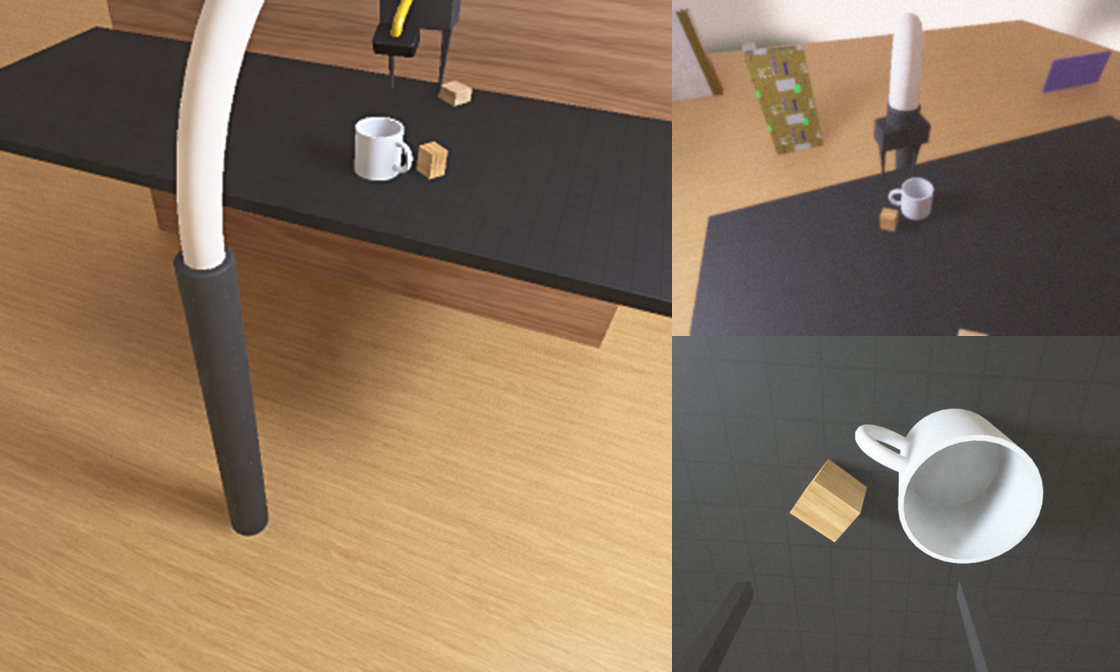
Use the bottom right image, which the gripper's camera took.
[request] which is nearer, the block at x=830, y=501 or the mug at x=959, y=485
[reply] block
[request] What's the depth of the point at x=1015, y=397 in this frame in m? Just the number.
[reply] 0.233
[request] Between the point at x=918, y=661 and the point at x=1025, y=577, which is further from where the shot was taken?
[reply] point at x=918, y=661
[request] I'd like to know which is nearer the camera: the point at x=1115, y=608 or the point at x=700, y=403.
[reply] point at x=700, y=403
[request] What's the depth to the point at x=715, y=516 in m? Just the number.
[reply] 0.285
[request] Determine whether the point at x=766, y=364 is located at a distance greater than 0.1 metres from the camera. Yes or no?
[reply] Yes
